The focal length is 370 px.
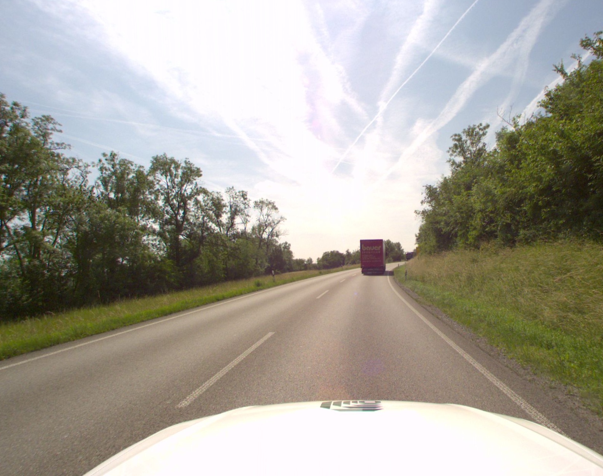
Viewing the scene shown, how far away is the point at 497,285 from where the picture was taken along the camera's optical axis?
39.9 feet

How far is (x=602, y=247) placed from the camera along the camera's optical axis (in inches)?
316

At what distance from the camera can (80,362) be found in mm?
6442

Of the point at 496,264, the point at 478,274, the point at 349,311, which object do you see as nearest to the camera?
the point at 349,311

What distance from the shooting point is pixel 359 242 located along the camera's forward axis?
4004 cm

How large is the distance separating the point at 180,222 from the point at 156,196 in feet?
36.9

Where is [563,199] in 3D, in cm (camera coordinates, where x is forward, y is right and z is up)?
(1228, 939, 135)

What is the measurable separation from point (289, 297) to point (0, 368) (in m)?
11.0

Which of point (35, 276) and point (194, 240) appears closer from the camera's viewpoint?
point (35, 276)

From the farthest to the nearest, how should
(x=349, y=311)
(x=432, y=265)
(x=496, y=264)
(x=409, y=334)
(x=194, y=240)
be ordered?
1. (x=194, y=240)
2. (x=432, y=265)
3. (x=496, y=264)
4. (x=349, y=311)
5. (x=409, y=334)

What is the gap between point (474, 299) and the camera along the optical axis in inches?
442

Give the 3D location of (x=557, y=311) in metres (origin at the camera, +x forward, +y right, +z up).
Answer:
(7.53, 5.71, -1.61)

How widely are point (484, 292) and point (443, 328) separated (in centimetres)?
620

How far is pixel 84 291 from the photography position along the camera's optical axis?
1459 inches

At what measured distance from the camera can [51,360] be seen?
6.74 metres

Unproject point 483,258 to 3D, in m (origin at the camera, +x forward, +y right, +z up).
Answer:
(17.22, 8.98, -1.02)

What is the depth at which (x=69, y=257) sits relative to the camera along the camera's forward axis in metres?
35.2

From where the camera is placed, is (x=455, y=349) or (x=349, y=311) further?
(x=349, y=311)

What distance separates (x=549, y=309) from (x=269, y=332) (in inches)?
231

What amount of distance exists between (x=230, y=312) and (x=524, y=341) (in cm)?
860

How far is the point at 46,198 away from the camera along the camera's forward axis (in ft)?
94.9

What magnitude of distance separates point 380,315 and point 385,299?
4395mm

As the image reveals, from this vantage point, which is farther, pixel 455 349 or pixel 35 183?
pixel 35 183
